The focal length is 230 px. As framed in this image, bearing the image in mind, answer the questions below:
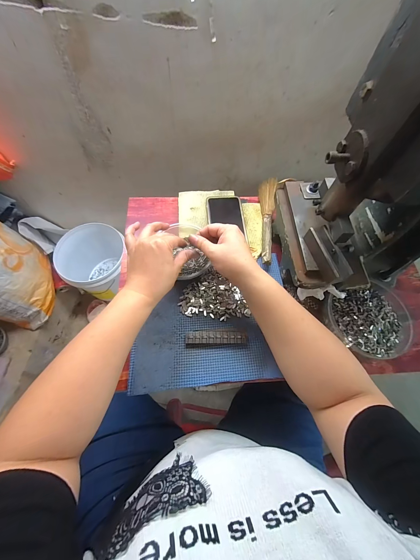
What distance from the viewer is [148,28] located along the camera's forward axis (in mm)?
415

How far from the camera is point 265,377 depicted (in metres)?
0.368

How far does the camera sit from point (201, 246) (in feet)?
1.174

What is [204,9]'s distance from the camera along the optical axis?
38.8cm

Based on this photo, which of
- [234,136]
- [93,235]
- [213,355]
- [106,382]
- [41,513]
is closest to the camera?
[41,513]

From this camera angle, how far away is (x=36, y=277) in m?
0.815

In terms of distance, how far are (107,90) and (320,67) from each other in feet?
1.450

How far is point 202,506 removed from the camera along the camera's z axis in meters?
0.205

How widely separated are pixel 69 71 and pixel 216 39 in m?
0.314

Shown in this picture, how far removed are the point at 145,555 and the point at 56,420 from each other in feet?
0.456

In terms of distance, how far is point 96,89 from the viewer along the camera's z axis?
20.03 inches

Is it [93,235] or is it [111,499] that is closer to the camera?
[111,499]

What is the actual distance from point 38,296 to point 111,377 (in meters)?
0.727

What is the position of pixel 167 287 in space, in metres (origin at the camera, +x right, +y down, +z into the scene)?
(-0.060, 0.010, 0.325)

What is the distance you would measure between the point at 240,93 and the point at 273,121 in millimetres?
99

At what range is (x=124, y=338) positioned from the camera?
28.9 cm

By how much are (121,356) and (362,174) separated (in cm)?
36.6

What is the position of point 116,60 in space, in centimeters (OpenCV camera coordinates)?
(-18.6, -43.7, 45.9)

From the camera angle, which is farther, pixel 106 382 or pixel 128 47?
pixel 128 47

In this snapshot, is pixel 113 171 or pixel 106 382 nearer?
pixel 106 382

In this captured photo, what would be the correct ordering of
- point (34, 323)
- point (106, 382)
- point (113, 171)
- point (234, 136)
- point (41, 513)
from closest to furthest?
1. point (41, 513)
2. point (106, 382)
3. point (234, 136)
4. point (113, 171)
5. point (34, 323)

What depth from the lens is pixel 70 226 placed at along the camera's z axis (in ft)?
3.290

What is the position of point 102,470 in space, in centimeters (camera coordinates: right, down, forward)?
(-20.0, 35.5, 43.0)
